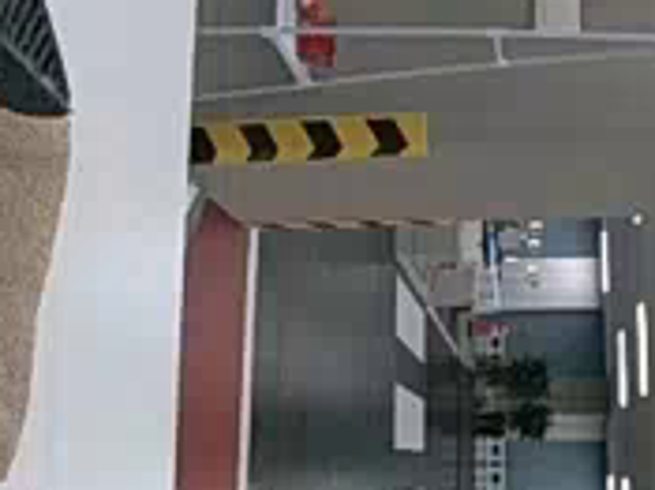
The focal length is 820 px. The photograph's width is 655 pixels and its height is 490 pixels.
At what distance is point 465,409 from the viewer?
37.974 ft

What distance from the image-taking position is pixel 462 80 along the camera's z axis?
2.345 m

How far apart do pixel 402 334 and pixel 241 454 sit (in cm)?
419.8

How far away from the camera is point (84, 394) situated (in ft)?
1.604

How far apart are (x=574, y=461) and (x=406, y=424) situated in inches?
233.02

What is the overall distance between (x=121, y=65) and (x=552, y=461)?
12695 mm

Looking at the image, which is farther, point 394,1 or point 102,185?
point 394,1

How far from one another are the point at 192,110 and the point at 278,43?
47.3cm

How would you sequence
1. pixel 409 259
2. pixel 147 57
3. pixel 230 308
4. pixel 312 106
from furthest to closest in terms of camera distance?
pixel 409 259 > pixel 230 308 > pixel 312 106 > pixel 147 57

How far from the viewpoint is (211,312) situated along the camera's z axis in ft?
9.420

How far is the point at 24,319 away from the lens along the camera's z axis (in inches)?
14.36

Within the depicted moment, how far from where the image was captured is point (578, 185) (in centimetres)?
260.4

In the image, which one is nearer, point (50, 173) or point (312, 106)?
point (50, 173)

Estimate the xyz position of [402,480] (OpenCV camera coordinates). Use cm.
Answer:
(65.6, 205.6, 690.3)

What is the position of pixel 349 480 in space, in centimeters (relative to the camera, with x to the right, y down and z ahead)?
(14.2, 145.2, 489.7)

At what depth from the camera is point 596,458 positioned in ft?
39.034

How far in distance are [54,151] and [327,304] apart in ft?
13.836

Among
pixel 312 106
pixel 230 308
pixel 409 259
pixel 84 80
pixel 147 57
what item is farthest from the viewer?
pixel 409 259

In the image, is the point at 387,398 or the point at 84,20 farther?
the point at 387,398

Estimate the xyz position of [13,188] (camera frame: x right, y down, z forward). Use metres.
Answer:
(-0.132, -0.023, 0.357)

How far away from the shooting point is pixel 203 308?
2.823 meters

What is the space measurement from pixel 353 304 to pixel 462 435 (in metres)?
6.670

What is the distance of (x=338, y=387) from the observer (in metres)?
4.703
